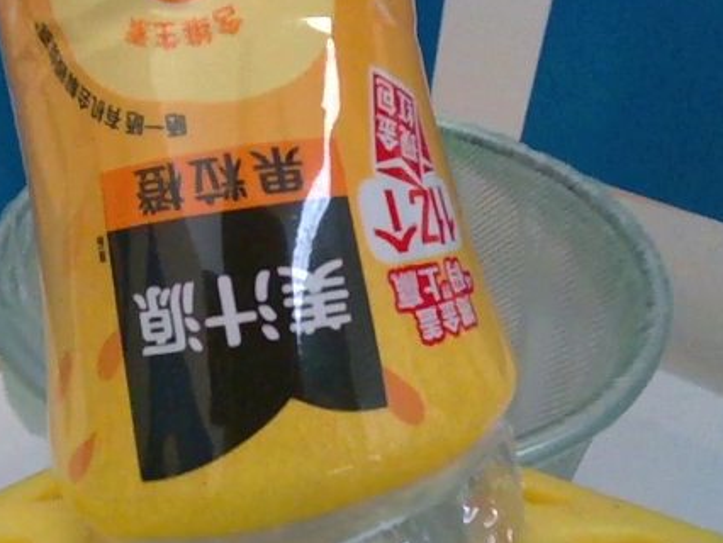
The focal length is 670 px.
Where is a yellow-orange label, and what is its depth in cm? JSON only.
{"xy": [277, 340], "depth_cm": 5.8}
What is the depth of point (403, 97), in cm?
6.5
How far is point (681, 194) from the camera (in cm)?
61.2
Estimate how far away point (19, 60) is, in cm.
6.6
